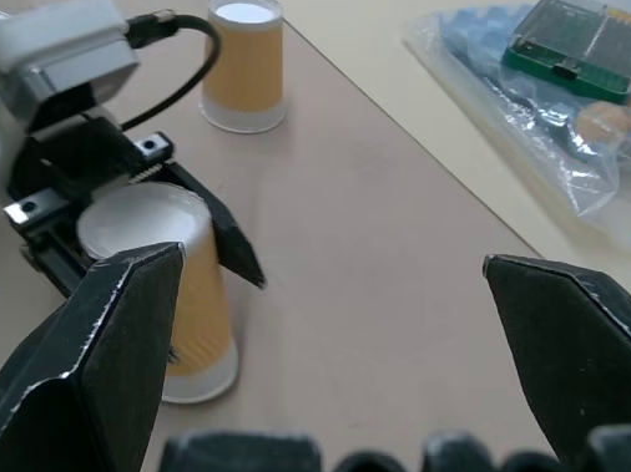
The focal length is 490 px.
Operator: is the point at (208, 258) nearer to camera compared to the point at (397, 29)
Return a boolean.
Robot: True
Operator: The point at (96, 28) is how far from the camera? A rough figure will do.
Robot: Around 170 millimetres
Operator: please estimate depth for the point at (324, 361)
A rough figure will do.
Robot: Around 265 millimetres
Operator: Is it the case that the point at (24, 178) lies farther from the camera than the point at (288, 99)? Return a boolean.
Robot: False
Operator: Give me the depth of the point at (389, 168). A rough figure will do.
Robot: Around 386 millimetres
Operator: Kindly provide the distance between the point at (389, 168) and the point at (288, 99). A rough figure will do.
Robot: Around 117 millimetres
